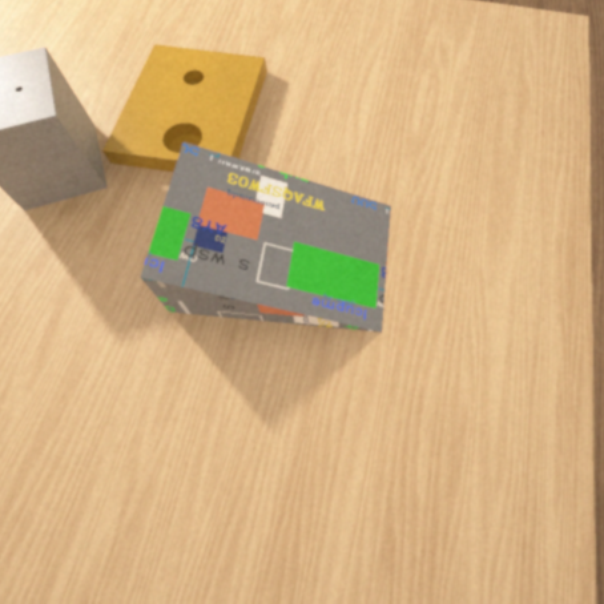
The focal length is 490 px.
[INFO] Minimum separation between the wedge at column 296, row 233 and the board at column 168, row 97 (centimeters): 1.2
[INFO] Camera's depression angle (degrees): 66
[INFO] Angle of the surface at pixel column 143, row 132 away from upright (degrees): 90
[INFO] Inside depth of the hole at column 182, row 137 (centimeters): 1.3
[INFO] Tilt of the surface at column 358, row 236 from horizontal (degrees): 20
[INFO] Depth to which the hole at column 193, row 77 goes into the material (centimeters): 1.0
